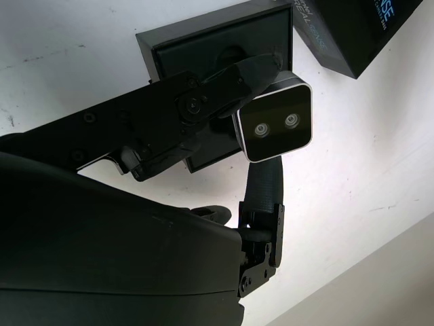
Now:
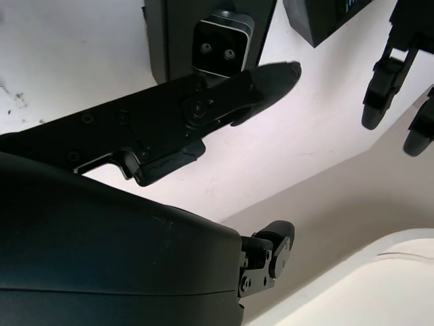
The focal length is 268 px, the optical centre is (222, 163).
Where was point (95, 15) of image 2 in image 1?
[106, 99]
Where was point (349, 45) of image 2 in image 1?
[400, 71]
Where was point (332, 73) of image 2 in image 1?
[389, 107]
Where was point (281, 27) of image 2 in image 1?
[312, 70]
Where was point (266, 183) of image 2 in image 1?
[342, 248]
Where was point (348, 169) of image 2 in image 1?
out of view
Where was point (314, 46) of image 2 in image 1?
[355, 77]
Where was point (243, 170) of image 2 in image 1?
[309, 237]
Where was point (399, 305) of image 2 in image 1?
out of view
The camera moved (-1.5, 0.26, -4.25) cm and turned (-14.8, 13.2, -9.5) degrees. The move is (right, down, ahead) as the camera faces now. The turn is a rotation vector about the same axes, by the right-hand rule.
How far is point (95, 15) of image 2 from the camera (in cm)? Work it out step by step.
Match in image 1: (106, 99)
Lens distortion: small
Corrected for the turn = (106, 99) rotated by (14.8, -13.2, 9.5) degrees = (25, -28)
Shift in x = 25 - 95 = -70 px
Pixels from centre = 25 - 222 = -197 px
Depth = (focal length * move right - pixels from centre * move ahead) / shift = (268 * (-1.5) - (-197) * (-4.25)) / (-70) = (-402 - 837.25) / (-70) = -1239.25 / (-70) = 17.7 cm
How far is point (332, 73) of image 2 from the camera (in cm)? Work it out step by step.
Match in image 1: (389, 107)
Lens distortion: small
Corrected for the turn = (389, 107) rotated by (14.8, -13.2, 9.5) degrees = (333, 64)
Shift in y = 64 - 73 = -9 px, too small to triangulate
Estimated depth ≈ 37.9 cm
